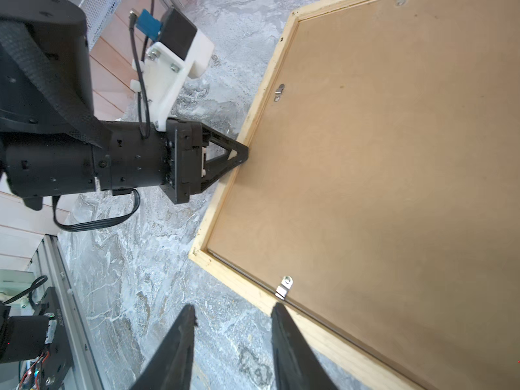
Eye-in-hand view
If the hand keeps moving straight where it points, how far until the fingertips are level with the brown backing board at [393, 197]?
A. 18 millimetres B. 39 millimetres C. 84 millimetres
C
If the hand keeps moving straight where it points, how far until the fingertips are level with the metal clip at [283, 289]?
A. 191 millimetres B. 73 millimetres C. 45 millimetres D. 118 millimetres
B
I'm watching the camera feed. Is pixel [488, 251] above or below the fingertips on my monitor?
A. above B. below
A
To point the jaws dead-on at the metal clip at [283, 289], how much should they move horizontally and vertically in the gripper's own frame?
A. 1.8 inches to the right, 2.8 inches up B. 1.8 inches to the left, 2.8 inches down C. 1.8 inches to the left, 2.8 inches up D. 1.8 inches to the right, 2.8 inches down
D
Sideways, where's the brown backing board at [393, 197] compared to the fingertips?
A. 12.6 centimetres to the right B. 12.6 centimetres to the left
A
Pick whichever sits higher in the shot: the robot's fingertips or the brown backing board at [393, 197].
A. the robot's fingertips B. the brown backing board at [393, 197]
B
